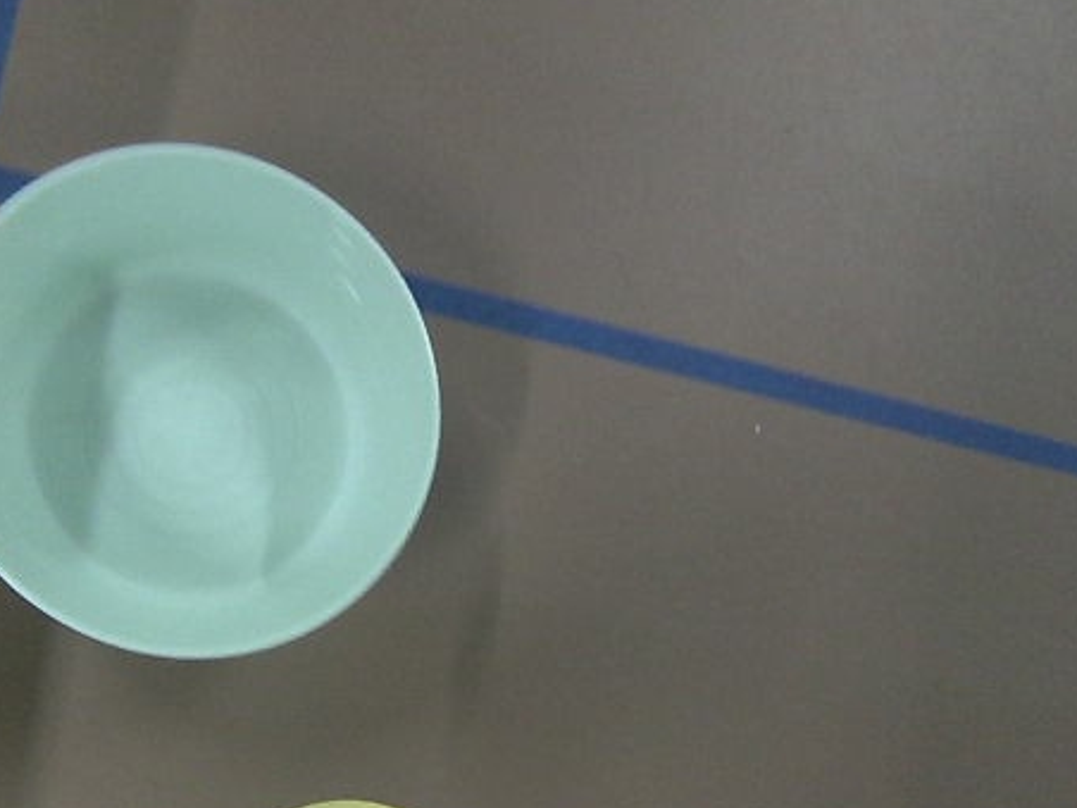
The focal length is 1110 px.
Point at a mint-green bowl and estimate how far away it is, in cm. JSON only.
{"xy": [182, 377], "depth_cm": 30.6}
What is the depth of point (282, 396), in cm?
31.1
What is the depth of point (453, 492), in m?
0.33
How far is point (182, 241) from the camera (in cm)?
29.6
